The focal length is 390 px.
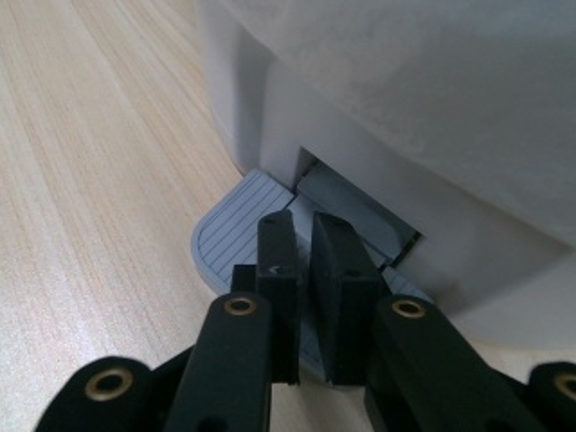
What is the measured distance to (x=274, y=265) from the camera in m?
0.074

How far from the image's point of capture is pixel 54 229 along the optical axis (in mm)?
121

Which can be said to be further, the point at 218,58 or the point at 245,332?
the point at 218,58

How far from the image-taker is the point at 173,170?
5.41 inches

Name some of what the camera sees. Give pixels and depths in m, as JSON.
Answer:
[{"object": "pedal", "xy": [242, 231], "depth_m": 0.098}]

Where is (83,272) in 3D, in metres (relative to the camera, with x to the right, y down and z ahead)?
(-0.063, 0.017, 0.116)

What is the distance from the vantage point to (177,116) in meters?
0.149

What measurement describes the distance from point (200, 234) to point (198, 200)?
0.037 meters

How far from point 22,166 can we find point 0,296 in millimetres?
47

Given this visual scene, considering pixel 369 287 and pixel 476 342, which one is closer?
pixel 369 287

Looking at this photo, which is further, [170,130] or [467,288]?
[170,130]

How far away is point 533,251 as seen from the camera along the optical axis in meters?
0.072

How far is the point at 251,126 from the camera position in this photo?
110 mm

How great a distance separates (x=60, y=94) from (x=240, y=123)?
0.286 ft

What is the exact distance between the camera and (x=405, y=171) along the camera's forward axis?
8.8 cm

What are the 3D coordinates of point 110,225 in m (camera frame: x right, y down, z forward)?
(-0.058, 0.003, 0.124)

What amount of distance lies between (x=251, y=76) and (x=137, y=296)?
0.071m

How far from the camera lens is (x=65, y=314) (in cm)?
10.9
